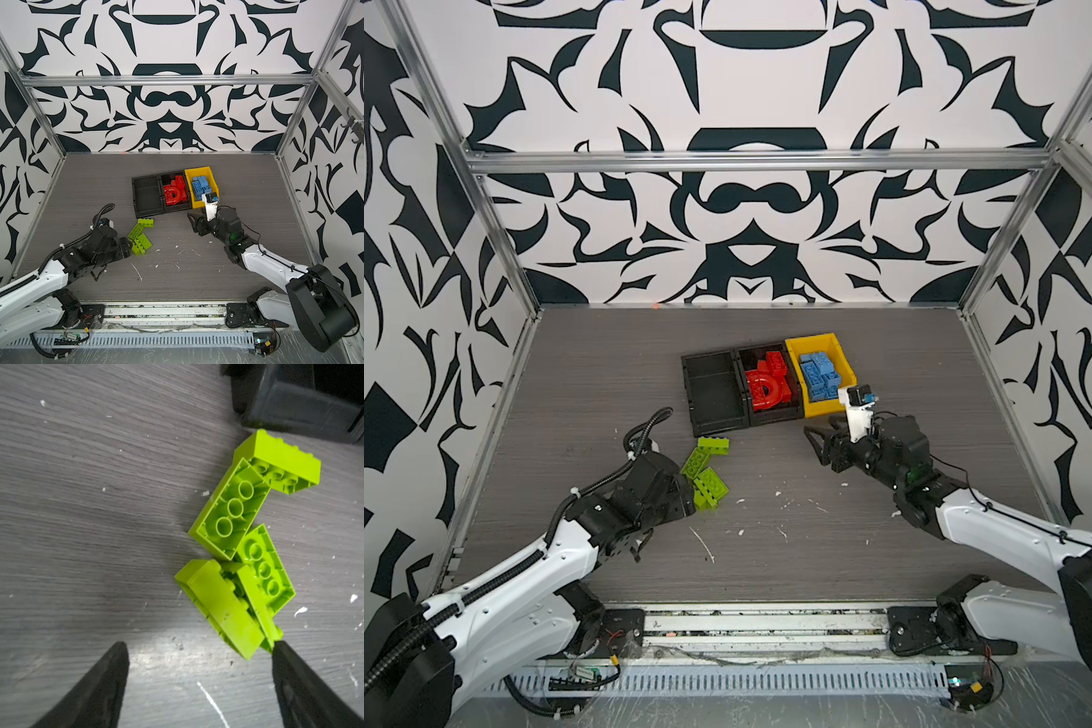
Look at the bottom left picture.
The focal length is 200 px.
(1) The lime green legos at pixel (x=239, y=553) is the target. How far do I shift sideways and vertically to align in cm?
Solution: Jog 3.4 centimetres to the right and 0.9 centimetres up.
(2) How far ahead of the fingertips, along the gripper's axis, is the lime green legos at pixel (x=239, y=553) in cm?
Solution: Approximately 7.1 centimetres.
